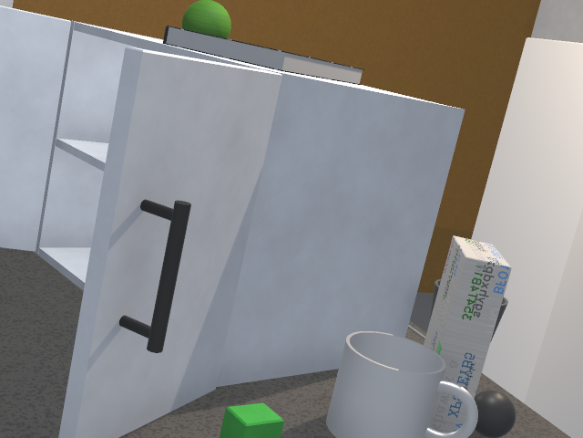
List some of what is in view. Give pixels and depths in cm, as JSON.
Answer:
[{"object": "ball", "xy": [208, 18], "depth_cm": 87.9}, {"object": "box", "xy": [465, 321], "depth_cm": 68.2}]

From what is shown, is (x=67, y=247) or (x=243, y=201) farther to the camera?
(x=67, y=247)

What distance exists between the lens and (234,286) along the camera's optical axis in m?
0.67

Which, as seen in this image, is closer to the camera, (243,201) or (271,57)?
(243,201)

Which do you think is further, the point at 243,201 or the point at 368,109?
the point at 368,109

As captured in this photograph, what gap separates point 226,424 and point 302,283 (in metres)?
0.18

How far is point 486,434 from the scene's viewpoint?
0.71 meters

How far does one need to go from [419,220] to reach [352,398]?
245mm

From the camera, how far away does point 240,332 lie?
2.300ft

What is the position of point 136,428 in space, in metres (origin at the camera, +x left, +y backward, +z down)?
(0.118, -0.591, 0.158)

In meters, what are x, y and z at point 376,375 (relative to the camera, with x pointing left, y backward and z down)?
(-0.068, -0.630, 0.126)

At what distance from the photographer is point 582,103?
2.17m

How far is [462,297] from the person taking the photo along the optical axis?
678mm

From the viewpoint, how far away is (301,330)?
29.63 inches

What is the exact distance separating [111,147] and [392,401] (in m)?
0.31

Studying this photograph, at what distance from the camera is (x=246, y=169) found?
626 mm

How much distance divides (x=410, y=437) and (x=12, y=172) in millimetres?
560

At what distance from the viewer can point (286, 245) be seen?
70.6cm
